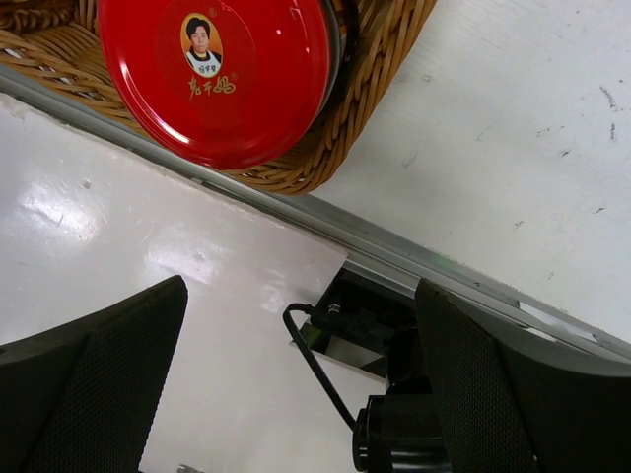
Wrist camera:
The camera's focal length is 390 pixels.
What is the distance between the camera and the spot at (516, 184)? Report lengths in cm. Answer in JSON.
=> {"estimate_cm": 25.8}
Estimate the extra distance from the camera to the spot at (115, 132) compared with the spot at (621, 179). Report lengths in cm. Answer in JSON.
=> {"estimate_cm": 4.2}
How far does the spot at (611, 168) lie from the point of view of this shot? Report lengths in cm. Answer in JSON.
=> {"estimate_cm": 24.1}
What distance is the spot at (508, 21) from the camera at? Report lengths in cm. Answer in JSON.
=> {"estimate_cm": 20.6}
